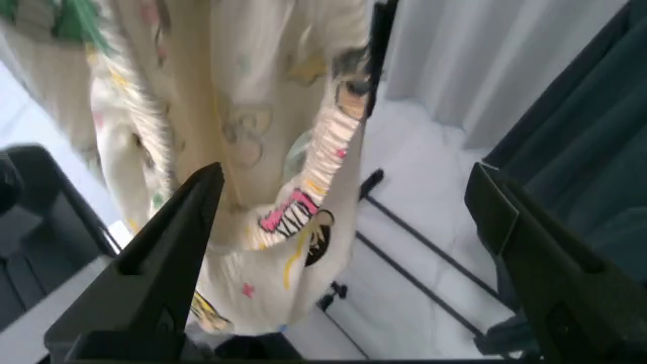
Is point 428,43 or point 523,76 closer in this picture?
point 523,76

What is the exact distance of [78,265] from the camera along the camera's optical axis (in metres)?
0.319

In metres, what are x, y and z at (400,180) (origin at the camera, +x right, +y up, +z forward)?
(0.311, 0.011, 1.290)

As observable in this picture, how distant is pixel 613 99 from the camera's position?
51.6 centimetres

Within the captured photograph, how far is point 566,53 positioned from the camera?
0.982 m

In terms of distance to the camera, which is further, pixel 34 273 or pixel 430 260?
pixel 430 260

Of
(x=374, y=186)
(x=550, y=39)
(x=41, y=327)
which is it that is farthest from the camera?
(x=374, y=186)

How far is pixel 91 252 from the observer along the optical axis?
0.326 meters

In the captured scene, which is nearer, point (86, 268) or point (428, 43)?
point (86, 268)

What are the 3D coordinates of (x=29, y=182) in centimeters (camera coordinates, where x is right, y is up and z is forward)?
(-32.3, 0.1, 35.4)

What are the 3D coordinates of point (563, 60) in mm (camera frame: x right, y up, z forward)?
(752, 384, 999)

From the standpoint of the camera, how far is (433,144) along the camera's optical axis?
139.2 centimetres

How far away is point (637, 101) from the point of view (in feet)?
1.455

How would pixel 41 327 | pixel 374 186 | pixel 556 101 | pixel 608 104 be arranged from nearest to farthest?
pixel 41 327
pixel 608 104
pixel 556 101
pixel 374 186

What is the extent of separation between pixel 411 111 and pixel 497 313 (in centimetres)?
89.1

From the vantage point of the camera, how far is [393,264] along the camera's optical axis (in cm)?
109.5

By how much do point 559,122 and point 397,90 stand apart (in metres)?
0.931

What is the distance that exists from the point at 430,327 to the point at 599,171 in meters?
0.688

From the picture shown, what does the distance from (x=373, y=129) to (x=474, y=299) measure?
0.770 m

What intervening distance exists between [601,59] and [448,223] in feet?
2.394

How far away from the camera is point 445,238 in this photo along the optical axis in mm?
1157

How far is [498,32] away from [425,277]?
33.58 inches

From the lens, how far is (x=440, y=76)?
1.329m
